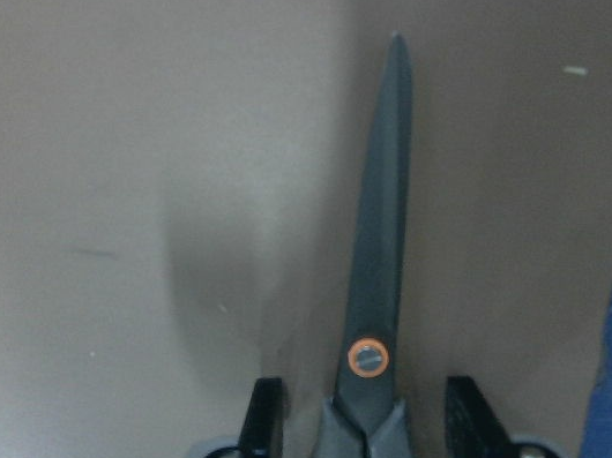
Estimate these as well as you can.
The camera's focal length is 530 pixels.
**Question:** Please report the distance between the lens and the scissors near (375, 285).
**Answer:** 5.5 inches.

**Question:** Determine whether the spot at pixel (114, 253) is positioned at a distance of less than 2.5 inches from the camera. Write 1 for yes and 0 for no.
**Answer:** 0

**Question:** Distance, the spot at pixel (583, 223) to the scissors near (375, 285)?
**Answer:** 2.2 inches.

